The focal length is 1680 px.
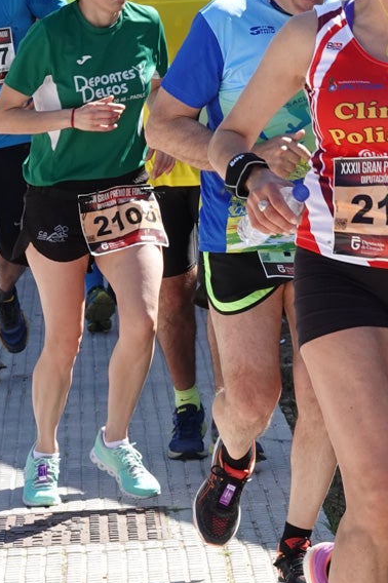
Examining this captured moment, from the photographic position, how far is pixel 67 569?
5686mm

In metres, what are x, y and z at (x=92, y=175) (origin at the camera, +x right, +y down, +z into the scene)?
(-0.37, -0.43, 6.20)

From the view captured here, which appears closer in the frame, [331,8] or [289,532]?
[331,8]

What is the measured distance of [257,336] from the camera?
531 centimetres

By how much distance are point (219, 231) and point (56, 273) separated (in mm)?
914

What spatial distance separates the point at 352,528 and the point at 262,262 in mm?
1473

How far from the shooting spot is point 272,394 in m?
5.29

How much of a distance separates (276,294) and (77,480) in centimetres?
171

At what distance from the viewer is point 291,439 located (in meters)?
7.27

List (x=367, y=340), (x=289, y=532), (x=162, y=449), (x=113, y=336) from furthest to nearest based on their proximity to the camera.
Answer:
1. (x=113, y=336)
2. (x=162, y=449)
3. (x=289, y=532)
4. (x=367, y=340)

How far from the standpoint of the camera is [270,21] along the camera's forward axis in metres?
5.31

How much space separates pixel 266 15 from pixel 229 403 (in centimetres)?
124

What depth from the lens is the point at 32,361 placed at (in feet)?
29.1

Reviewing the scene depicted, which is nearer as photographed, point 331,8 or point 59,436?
point 331,8

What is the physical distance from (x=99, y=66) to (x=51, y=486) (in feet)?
5.22

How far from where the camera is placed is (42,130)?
236 inches

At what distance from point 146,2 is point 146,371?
1697 millimetres

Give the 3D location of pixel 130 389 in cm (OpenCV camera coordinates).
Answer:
(-23, 36, 623)

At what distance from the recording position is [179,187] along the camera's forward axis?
7.02 metres

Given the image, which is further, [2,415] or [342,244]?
[2,415]

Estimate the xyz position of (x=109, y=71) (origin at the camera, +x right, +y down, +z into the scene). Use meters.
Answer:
(-0.31, -0.80, 6.15)

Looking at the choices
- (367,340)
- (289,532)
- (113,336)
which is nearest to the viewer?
(367,340)

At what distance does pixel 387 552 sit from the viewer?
4.00 m
